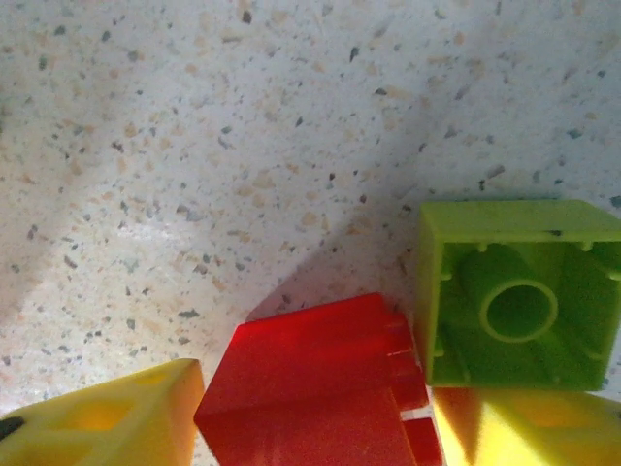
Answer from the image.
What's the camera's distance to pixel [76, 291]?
103 mm
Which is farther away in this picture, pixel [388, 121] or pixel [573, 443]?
pixel [388, 121]
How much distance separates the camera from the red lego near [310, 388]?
70 mm
